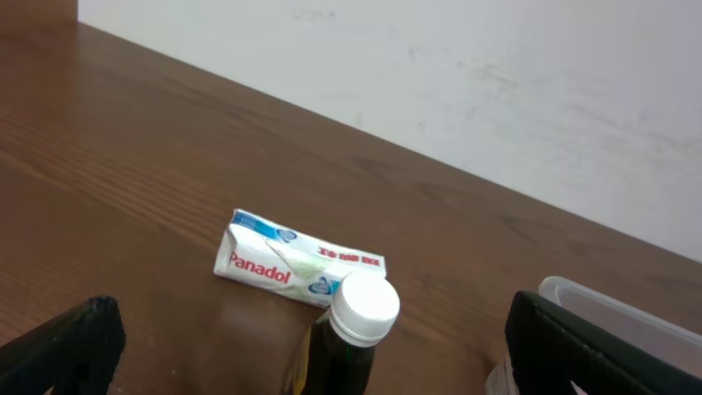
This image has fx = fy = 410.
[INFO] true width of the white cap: 3 cm
